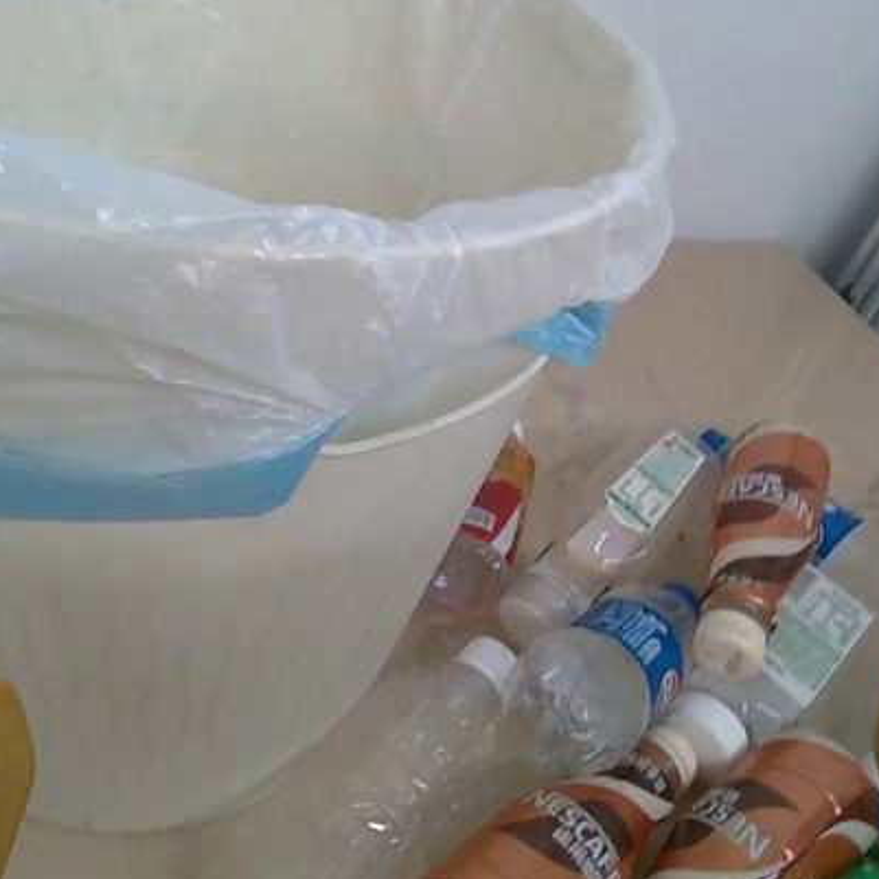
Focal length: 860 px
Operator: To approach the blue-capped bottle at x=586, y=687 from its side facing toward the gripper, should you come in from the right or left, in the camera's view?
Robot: left
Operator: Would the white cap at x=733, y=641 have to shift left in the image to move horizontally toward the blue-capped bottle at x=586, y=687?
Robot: yes
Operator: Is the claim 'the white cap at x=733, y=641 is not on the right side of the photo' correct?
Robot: no
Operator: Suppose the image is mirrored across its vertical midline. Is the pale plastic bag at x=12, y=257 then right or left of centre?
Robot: right
